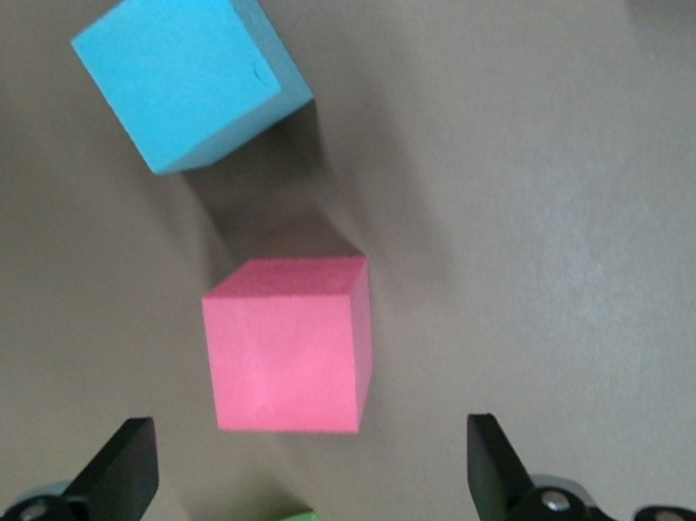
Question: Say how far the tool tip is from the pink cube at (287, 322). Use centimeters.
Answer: Around 5.0 cm to the pink cube at (287, 322).

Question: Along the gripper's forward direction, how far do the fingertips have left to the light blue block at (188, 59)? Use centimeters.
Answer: About 4.2 cm.

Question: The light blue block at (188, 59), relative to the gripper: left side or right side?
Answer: The light blue block at (188, 59)? left.

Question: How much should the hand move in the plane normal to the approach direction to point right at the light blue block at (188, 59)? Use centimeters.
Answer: Move the gripper 4.7 cm to the left and 11.7 cm up.

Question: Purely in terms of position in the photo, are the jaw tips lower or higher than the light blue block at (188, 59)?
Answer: The jaw tips are lower in the photo.

